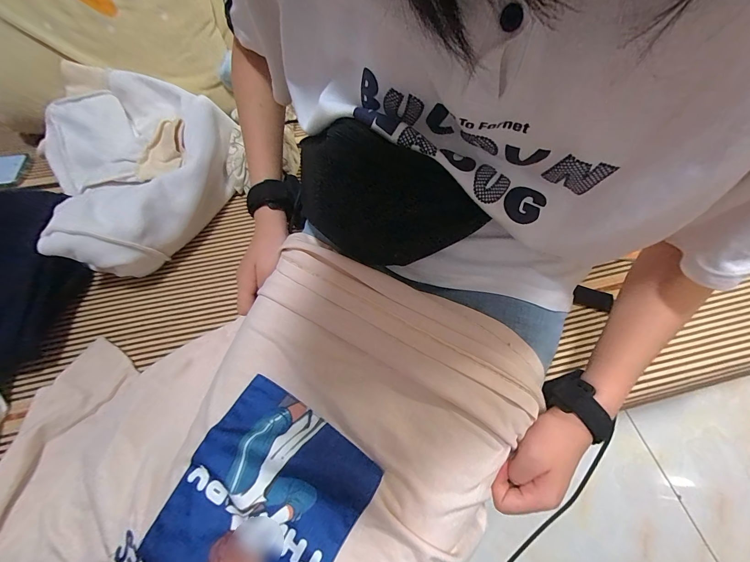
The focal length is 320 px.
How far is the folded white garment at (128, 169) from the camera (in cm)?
50.8
